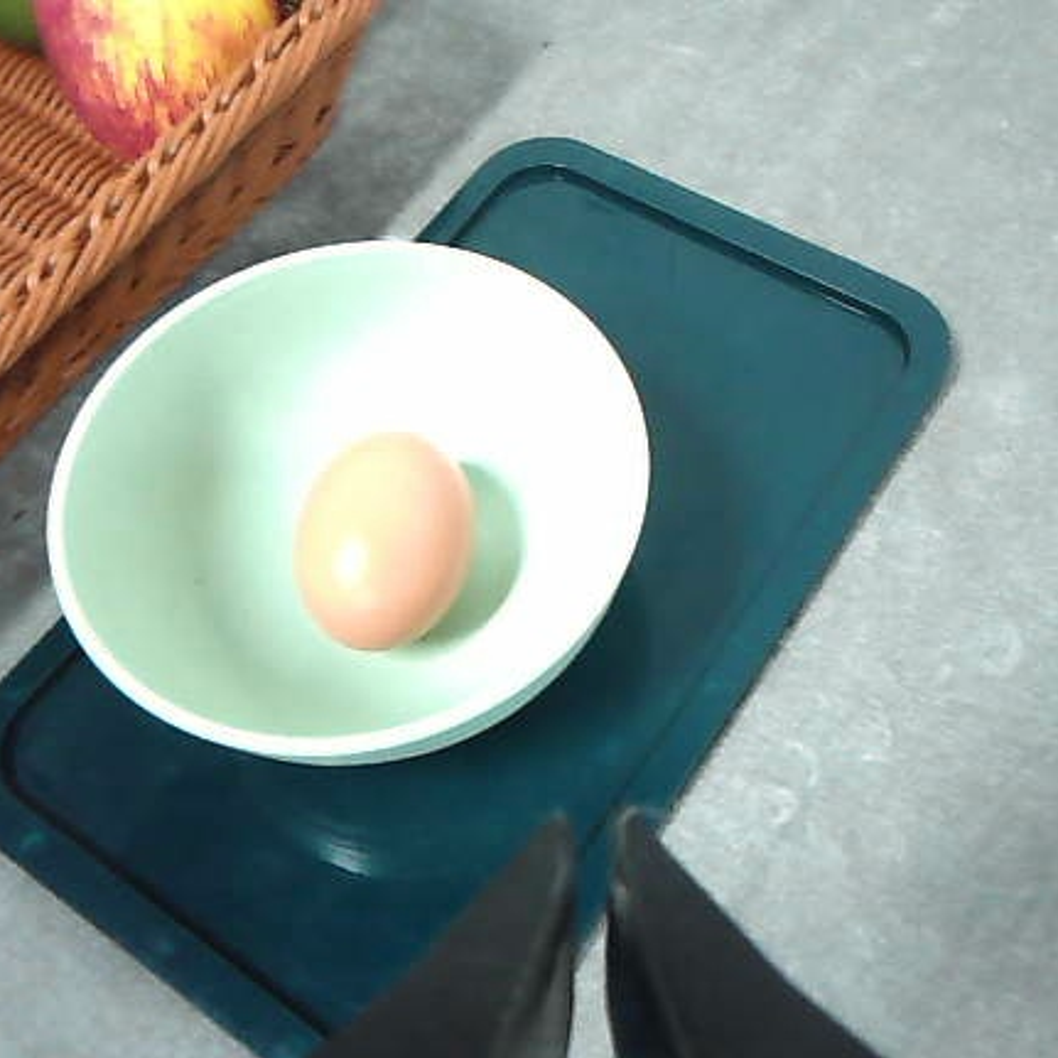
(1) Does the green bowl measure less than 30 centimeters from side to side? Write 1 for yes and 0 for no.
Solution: 1
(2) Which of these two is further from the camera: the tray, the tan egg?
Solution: In this photo, of the tray and the tan egg, the more distant one is the tray.
